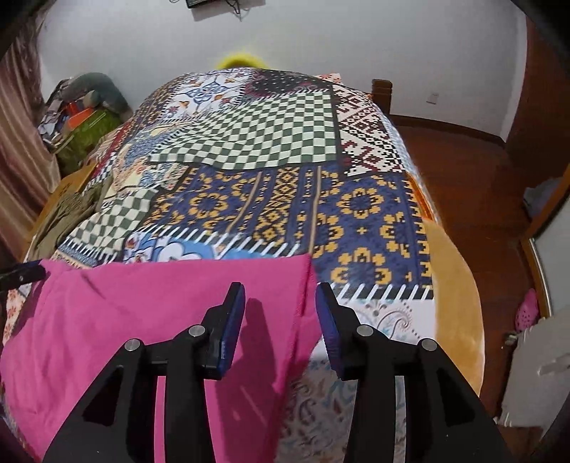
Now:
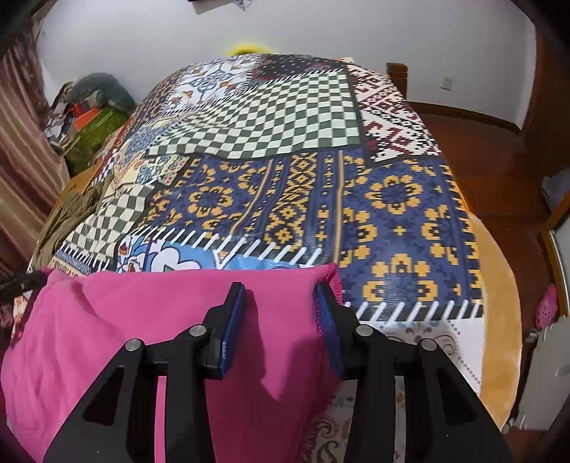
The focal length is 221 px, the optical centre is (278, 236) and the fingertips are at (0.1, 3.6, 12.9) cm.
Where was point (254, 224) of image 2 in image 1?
[245, 224]
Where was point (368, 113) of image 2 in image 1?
[346, 132]
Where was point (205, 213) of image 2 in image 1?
[204, 215]
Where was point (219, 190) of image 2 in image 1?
[216, 196]
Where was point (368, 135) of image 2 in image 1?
[344, 152]
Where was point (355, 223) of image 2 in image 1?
[326, 225]
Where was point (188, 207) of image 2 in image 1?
[189, 209]
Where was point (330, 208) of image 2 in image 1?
[307, 213]
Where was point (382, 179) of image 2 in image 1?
[351, 191]
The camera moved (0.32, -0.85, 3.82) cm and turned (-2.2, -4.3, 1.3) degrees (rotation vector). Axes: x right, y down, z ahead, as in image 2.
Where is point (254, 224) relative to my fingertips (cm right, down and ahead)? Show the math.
Match in image 1: (245, 224)
Lens distortion: small
Corrected for the turn = (245, 224) rotated by (2.2, 4.3, -1.3) degrees = (261, 216)
Disparity in y = 216 − 224 = -8 px, too small to triangulate
Depth by eye ≈ 15.7 cm
Right of the camera = (x − centre x) × depth / focal length = (254 − 278) × 15.7 / 221 = -1.7 cm
Down from the camera = (y − centre y) × depth / focal length = (224 − 236) × 15.7 / 221 = -0.9 cm
Offset = (right, down, depth) − fingertips = (-1.7, -0.9, 15.7) − (0.1, 3.6, 12.9) = (-1.8, -4.5, 2.8) cm
Would the fingertips close on that exact spot? no
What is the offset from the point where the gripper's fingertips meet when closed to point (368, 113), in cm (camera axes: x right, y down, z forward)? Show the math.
Match in image 1: (346, 132)
Lens distortion: too large to triangulate
Depth by eye ≈ 20.7 cm
Right of the camera ≈ 10.2 cm
Down from the camera ≈ -14.0 cm
Offset = (right, down, depth) − fingertips = (10.2, -14.0, 20.7) − (0.1, 3.6, 12.9) = (10.1, -17.6, 7.8) cm
Would the fingertips close on that exact spot? no
